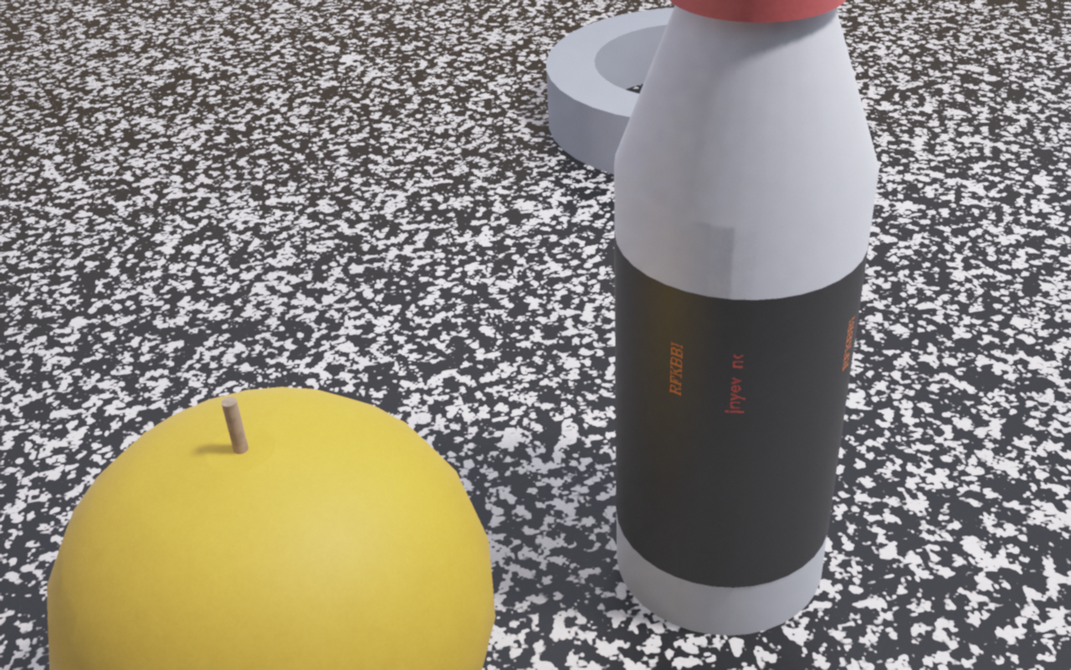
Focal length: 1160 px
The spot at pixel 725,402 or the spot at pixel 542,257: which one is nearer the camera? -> spot at pixel 725,402
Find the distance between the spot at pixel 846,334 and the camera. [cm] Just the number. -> 21.2
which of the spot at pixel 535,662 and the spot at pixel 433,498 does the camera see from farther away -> spot at pixel 535,662
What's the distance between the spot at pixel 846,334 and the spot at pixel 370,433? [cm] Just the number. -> 8.8
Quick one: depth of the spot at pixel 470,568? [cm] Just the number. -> 20.0
